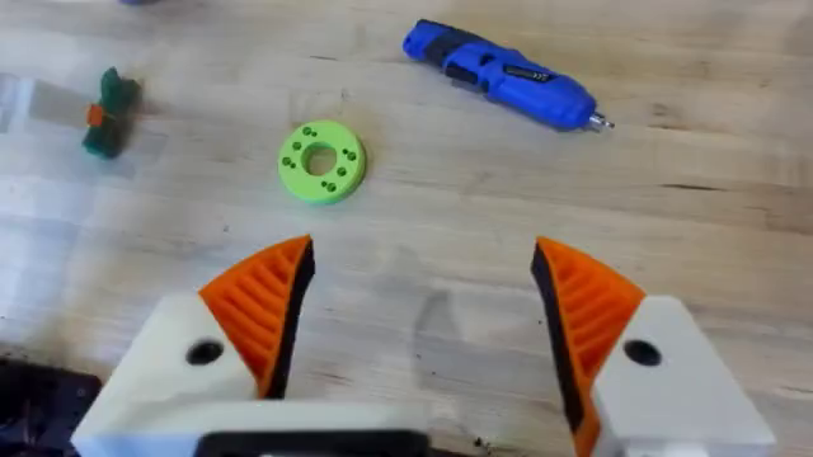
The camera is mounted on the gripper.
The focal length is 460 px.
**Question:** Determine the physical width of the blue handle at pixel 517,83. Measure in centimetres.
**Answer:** Approximately 5.3 cm.

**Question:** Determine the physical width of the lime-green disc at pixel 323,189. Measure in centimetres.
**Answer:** Approximately 9.0 cm.

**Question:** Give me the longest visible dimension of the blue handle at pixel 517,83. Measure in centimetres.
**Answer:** Probably 20.6 cm.

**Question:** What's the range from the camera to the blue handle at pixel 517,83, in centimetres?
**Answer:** I'd estimate 45.8 cm.

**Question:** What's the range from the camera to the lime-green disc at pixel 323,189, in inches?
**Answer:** Maybe 19.0 in.

